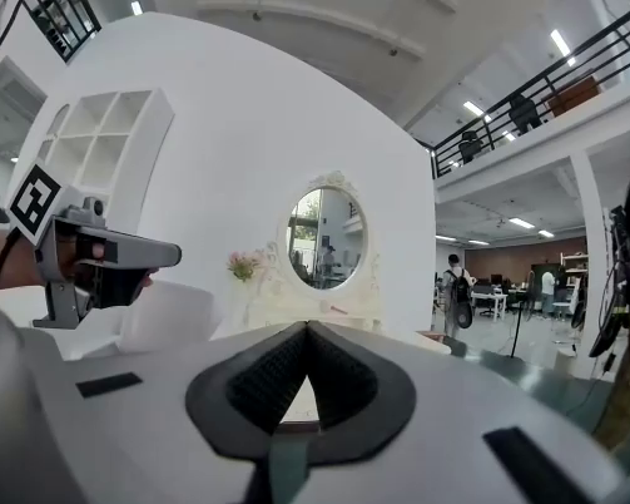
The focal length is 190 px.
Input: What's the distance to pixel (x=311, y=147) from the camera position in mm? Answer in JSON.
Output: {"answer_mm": 1031}
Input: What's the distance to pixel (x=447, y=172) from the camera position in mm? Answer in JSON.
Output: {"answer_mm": 3123}
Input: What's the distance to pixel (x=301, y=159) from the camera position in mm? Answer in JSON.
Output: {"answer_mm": 1015}
